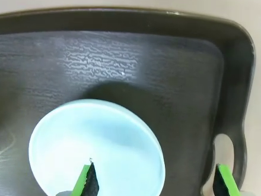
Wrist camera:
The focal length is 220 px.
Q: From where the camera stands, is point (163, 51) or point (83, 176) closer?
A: point (83, 176)
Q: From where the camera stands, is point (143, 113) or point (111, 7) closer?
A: point (111, 7)
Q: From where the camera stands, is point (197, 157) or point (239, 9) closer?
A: point (239, 9)
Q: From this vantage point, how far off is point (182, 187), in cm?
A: 22.5 cm
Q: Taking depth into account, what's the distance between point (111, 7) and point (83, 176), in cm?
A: 11.8 cm
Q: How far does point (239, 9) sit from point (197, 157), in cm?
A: 15.2 cm
